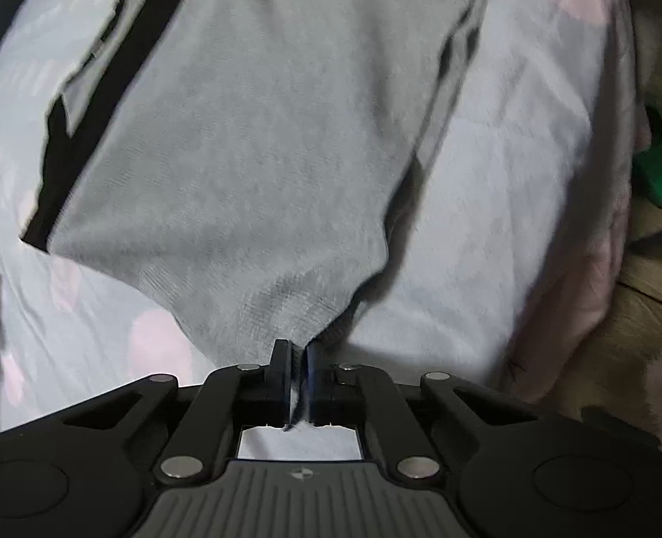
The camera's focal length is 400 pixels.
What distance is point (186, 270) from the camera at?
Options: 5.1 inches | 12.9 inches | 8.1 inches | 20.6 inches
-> 8.1 inches
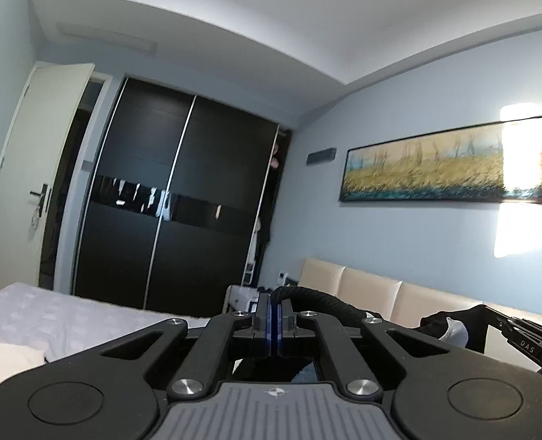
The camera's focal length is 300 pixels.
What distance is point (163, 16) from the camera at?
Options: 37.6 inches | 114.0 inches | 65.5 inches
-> 65.5 inches
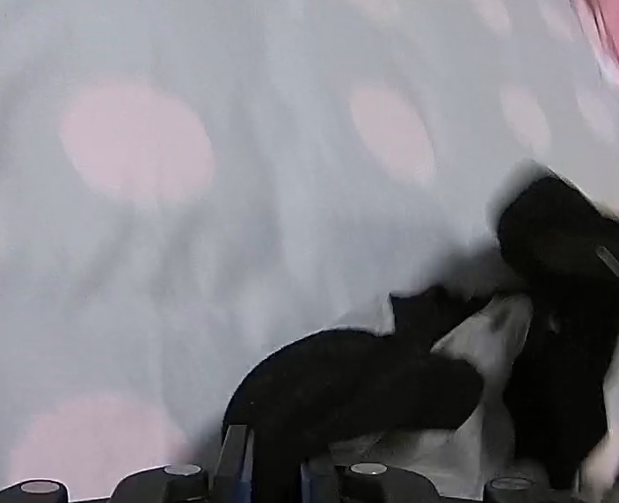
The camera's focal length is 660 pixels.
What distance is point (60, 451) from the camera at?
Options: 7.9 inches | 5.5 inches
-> 7.9 inches
